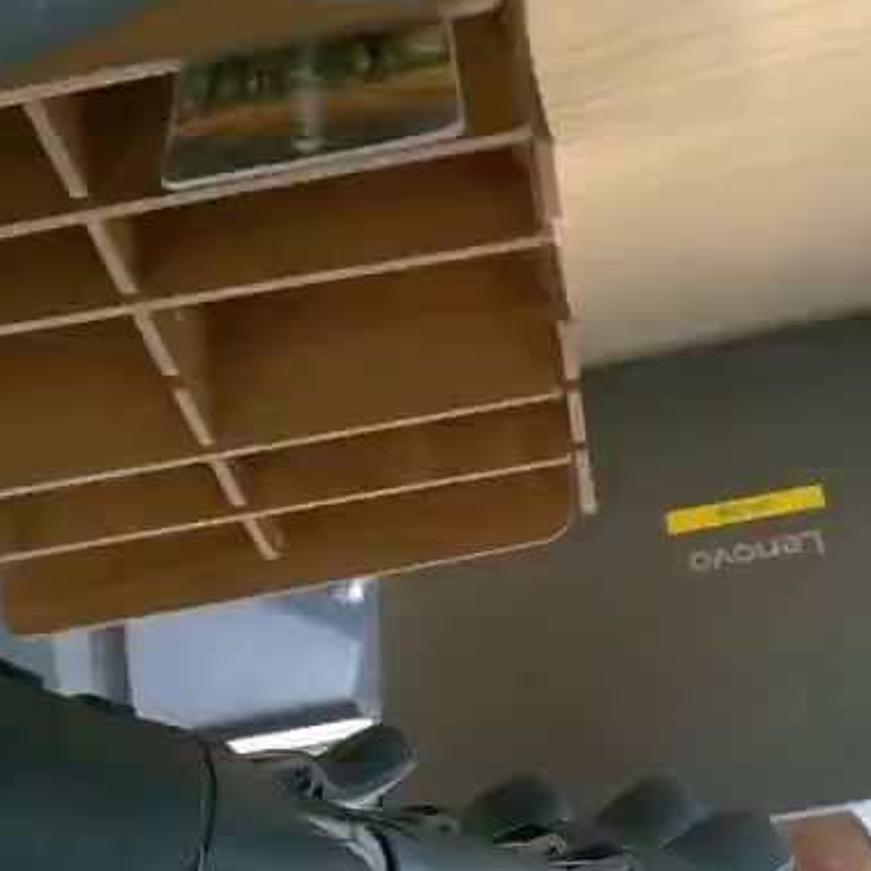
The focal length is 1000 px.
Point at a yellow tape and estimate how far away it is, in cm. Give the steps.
Location: (798, 501)
Edge pixels: (668, 523), (826, 495)
Size in pixels = √((826 − 668)² + (523 − 495)²) = 160 px
Actual size ≈ 7.5 cm
Depth = focal length × actual size / size in pixels = 1000 × 7.5 / 160 = 46.9 cm
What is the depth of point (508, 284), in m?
0.29
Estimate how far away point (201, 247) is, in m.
0.24
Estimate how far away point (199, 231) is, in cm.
24.4
